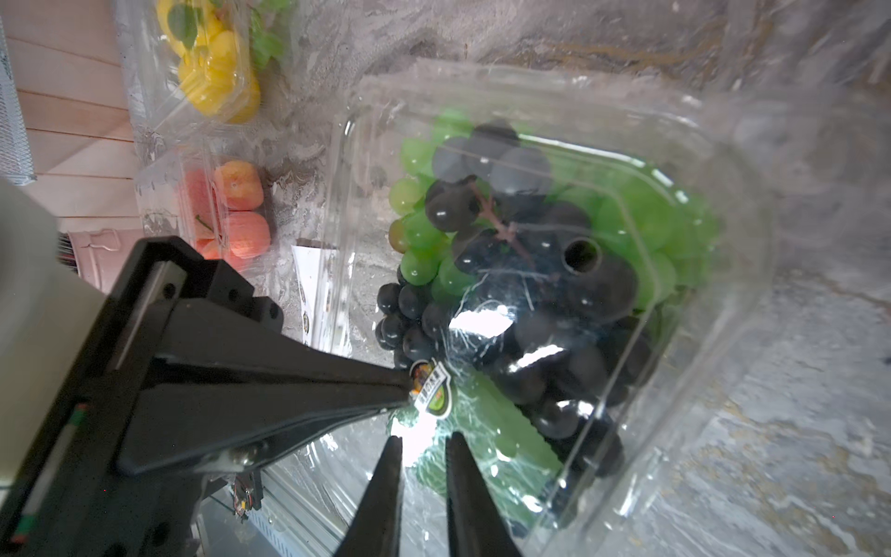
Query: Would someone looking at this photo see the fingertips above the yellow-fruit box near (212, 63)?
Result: No
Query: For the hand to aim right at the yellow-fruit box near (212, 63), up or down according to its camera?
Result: Up
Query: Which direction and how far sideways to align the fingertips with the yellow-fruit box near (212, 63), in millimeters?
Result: Left by 176 millimetres
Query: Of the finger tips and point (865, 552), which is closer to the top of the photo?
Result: The finger tips
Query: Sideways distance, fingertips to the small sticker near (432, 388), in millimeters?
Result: Right by 1 millimetre
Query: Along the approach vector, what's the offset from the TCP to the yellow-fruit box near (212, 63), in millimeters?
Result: 231 millimetres
